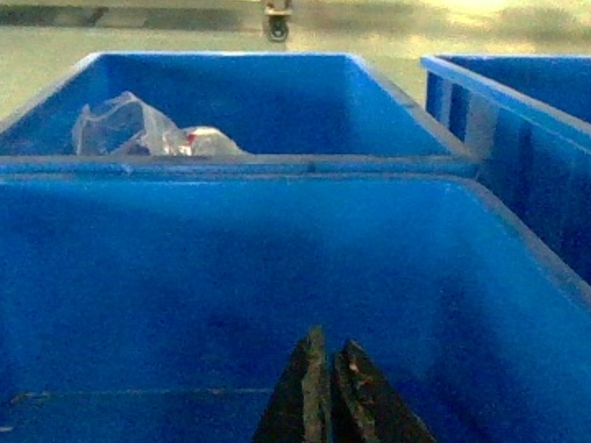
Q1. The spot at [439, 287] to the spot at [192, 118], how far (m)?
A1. 0.535

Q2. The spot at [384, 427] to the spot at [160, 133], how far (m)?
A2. 0.584

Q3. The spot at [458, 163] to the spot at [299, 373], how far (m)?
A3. 0.376

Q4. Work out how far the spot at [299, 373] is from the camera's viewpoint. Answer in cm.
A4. 8.9

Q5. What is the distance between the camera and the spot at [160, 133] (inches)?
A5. 25.0

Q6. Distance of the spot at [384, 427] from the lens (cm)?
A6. 8.0

